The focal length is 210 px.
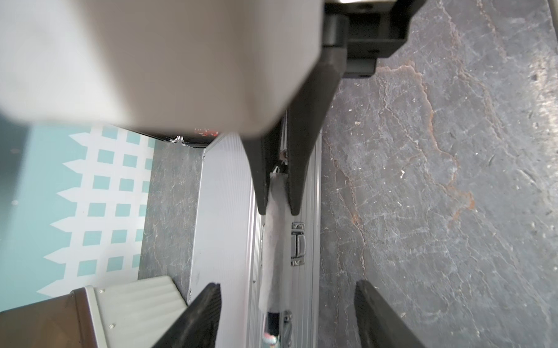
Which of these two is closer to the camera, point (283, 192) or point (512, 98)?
point (283, 192)

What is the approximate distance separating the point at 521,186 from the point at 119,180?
0.711 metres

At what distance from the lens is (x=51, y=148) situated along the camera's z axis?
46.2 centimetres

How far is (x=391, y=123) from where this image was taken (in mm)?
216

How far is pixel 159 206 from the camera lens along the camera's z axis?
1.665 feet

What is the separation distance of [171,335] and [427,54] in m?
0.281

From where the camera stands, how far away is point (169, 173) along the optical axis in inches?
19.55

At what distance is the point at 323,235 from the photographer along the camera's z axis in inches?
9.67

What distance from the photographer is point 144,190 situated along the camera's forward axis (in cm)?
58.6

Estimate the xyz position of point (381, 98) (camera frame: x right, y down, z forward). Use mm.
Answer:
(114, -79, 227)

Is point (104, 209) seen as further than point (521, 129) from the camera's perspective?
Yes

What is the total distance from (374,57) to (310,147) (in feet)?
0.170

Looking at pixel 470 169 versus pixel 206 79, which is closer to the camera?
pixel 206 79

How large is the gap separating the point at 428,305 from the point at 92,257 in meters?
0.642

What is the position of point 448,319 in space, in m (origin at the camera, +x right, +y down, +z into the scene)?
(0.142, 0.115, 0.169)

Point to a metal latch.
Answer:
(298, 243)

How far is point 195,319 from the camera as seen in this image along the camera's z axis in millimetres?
75

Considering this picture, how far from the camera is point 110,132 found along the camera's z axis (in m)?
0.542
